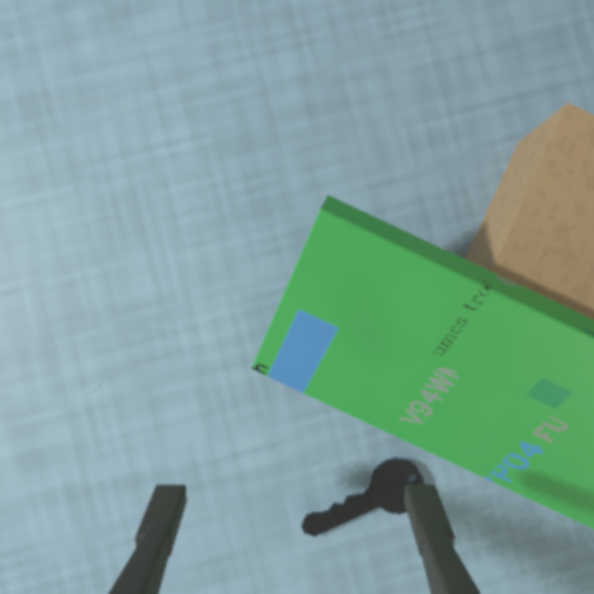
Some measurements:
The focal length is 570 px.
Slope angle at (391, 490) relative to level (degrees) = 0
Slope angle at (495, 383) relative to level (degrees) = 42
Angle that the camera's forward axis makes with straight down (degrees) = 3
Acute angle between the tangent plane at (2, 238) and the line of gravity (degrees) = 90
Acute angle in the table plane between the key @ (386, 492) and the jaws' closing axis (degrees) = 15
